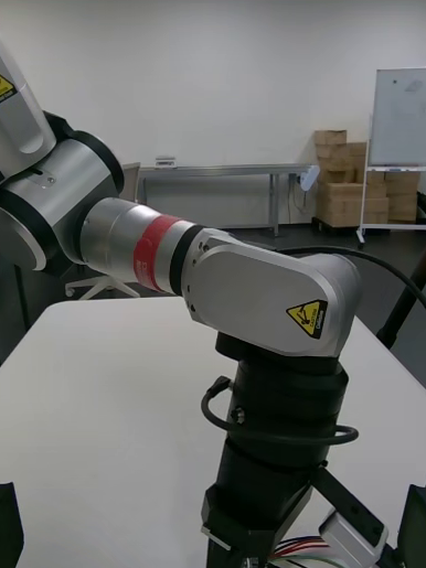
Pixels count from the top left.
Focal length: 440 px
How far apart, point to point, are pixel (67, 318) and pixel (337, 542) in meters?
0.84 metres

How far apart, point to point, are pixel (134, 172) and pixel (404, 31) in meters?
4.07 metres

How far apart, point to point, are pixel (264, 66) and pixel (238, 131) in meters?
0.79 metres

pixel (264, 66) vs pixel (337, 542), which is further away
pixel (264, 66)

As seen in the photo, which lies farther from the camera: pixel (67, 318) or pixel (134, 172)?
pixel (134, 172)

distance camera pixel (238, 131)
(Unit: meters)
5.23 metres

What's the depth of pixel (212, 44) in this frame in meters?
4.97 metres

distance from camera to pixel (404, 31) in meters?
5.10 metres

